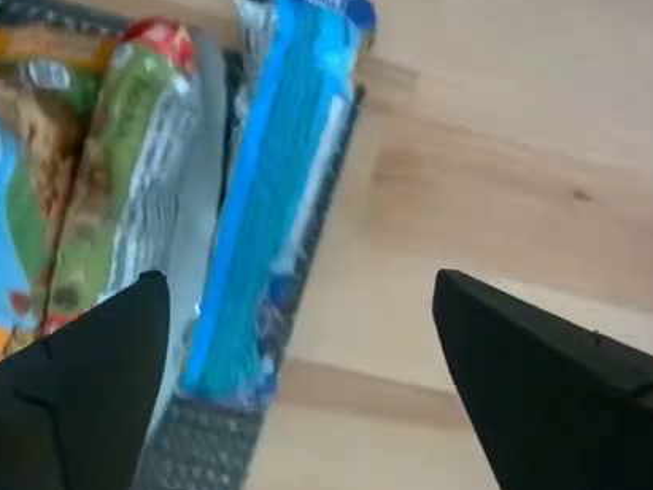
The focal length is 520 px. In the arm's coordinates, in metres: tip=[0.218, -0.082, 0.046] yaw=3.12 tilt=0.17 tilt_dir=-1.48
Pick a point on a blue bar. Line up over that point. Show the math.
Blue bar: at (285, 166)
Spot straight below the gripper: (305, 247)
Gap right in the picture ≈ -0.006 m
Gap up in the picture ≈ 0.024 m
Picture right, in the arm's axes = (cos(yaw), sin(yaw)) = (cos(3.12), sin(3.12)) = (-1.000, 0.022)
Picture up, in the arm's axes = (-sin(yaw), cos(yaw)) = (-0.022, -1.000)
Move = gap right × picture right + gap up × picture up = -0.006 × (-1.000, 0.022) + 0.024 × (-0.022, -1.000) = (0.005, -0.024) m
Goal = tip + move = (0.218, -0.082) + (0.005, -0.024) = (0.223, -0.106) m
Length of the move = √(0.005² + (-0.024)²) = 0.025 m
Lined up already (within 0.02 m)? 0.025 ≥ 0.02, so no
